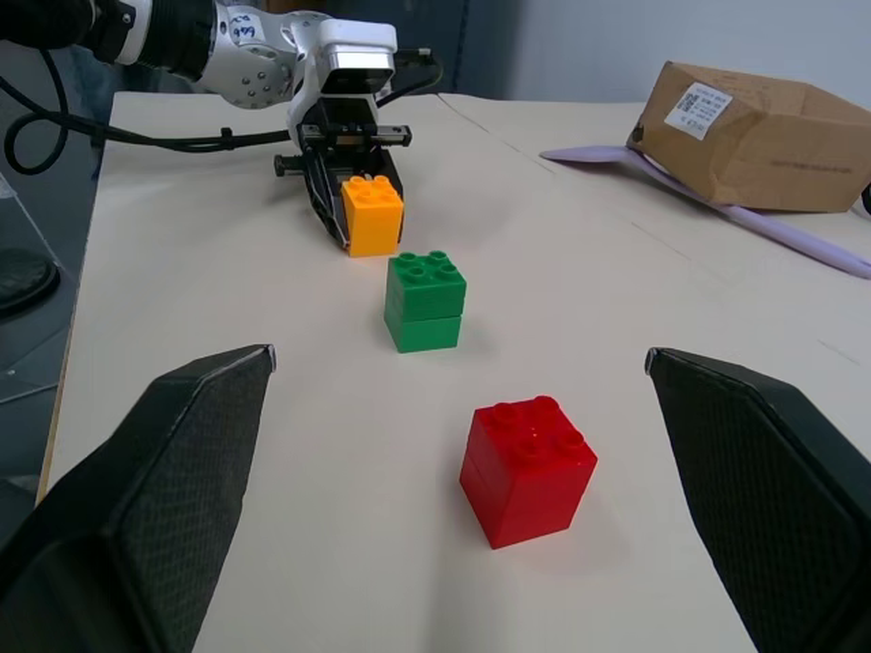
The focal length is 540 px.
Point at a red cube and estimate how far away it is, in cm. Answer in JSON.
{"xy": [531, 463], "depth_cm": 16.3}
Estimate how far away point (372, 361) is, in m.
0.256
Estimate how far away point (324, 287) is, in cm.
30.5
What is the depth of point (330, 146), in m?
0.354
